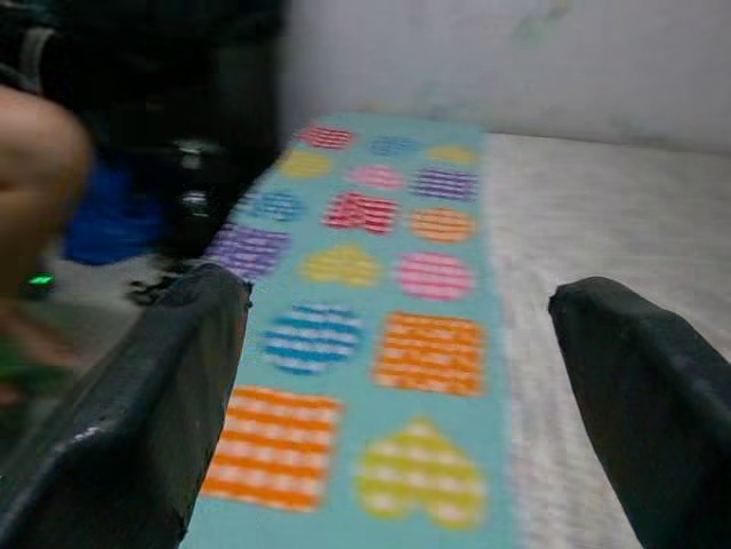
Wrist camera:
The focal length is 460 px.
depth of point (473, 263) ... 79.4 cm
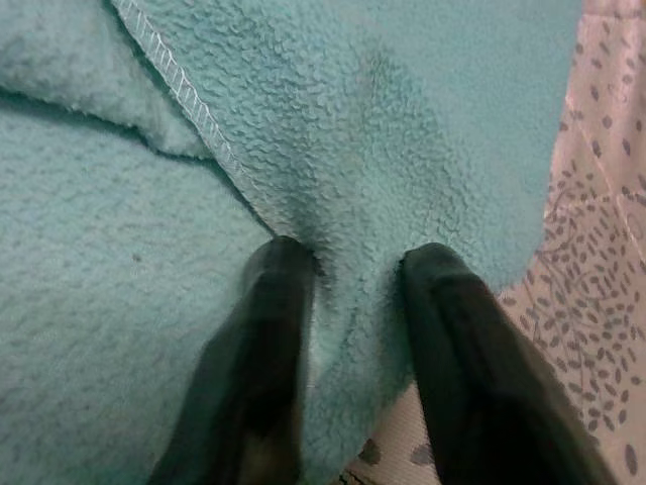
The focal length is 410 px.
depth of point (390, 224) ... 9.7 cm
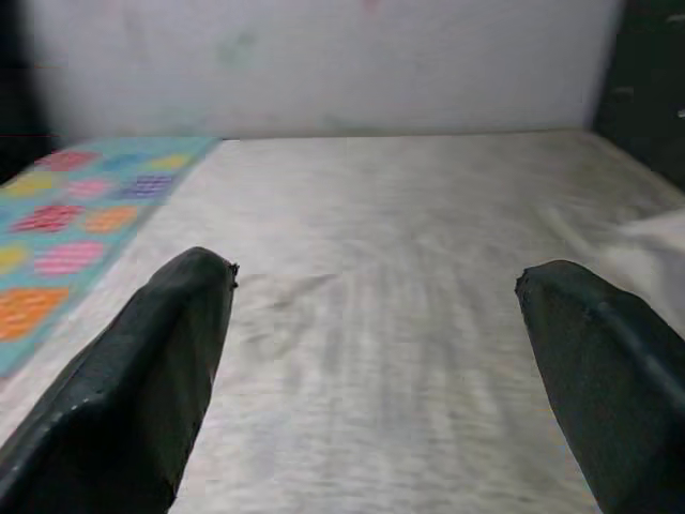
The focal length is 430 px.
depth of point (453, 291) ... 75.4 cm
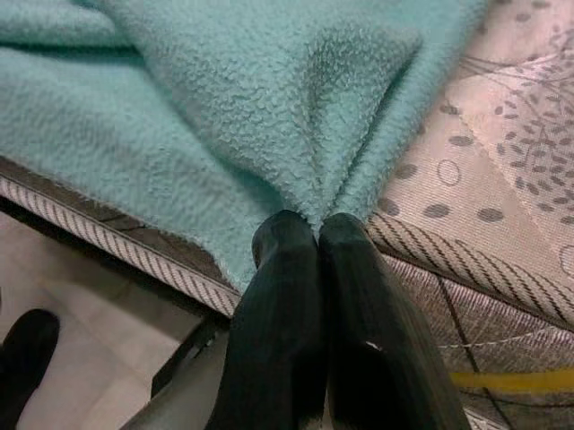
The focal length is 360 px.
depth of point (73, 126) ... 10.7 cm
